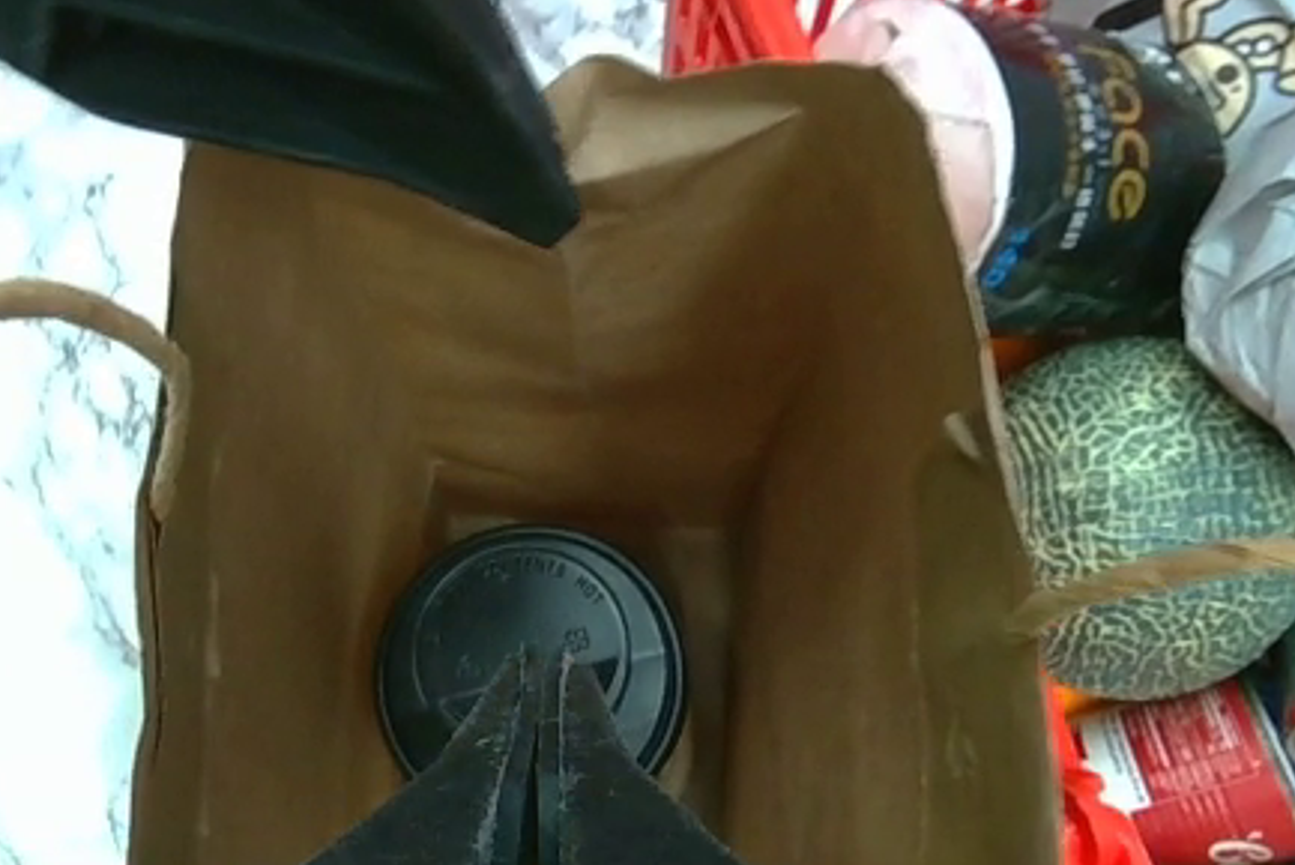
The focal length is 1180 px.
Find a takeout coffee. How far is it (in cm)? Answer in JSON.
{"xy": [474, 624], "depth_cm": 33.4}
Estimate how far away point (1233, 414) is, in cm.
35.0
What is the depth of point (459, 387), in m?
0.319
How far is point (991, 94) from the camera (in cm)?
32.0
